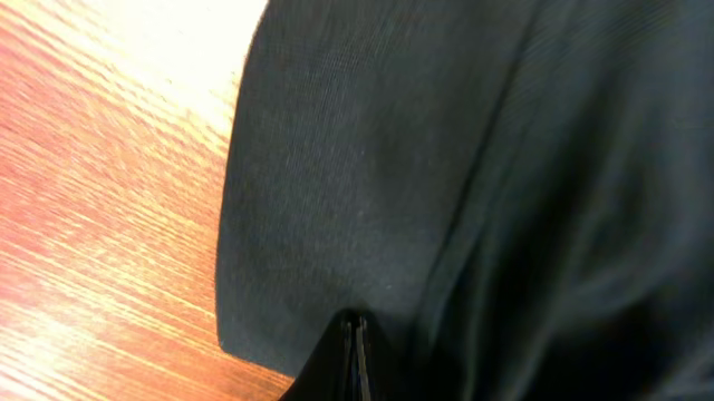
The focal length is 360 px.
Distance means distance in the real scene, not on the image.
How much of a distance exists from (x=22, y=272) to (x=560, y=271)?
0.180 metres

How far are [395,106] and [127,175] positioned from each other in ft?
0.276

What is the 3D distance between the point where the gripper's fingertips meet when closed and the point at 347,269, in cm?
2.0

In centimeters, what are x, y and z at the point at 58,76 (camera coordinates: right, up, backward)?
(-8.4, 3.5, -10.1)

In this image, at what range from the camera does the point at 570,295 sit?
109mm

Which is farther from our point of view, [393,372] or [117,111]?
[117,111]

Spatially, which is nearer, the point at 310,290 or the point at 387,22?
the point at 387,22

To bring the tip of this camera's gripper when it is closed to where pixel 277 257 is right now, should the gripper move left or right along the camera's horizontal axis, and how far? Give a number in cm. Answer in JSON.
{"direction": "left", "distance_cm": 2.4}

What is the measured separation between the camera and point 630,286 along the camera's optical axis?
0.108 metres

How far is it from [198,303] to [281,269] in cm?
3.9

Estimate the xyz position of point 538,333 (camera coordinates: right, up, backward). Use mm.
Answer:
(58, -43, -116)

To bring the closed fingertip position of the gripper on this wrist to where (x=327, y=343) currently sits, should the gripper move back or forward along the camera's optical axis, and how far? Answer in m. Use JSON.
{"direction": "back", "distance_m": 0.022}

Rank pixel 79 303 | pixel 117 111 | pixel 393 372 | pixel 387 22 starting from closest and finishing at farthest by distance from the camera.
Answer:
pixel 393 372, pixel 387 22, pixel 117 111, pixel 79 303

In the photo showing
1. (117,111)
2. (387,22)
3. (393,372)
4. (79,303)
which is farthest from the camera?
(79,303)

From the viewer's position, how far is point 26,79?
10.2cm

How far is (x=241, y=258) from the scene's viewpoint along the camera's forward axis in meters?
0.113

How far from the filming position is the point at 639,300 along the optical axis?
110 mm

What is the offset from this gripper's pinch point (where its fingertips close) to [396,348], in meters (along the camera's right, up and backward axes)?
(0.014, -0.016, -0.028)

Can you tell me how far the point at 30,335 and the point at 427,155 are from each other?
16.4 cm

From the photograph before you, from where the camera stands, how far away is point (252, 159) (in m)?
0.101

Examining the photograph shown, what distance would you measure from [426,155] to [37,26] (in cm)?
11.0

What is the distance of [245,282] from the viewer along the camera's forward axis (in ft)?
0.380

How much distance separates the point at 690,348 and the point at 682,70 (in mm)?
85

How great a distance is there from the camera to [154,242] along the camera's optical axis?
4.67 inches

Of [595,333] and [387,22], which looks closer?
[387,22]

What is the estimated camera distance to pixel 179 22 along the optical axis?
93 millimetres

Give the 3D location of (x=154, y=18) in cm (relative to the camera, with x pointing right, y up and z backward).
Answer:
(-5.3, 4.8, -9.3)
